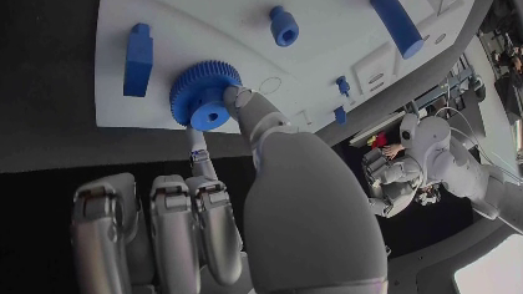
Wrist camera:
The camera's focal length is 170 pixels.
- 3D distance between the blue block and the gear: 6 cm
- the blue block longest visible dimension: 3 cm
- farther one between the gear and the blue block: the gear
